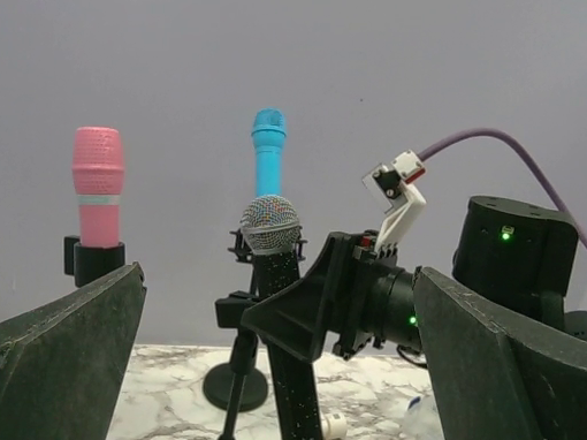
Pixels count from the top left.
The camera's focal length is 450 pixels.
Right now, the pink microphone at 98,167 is 31 cm from the gripper tips.
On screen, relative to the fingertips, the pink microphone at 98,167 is higher.
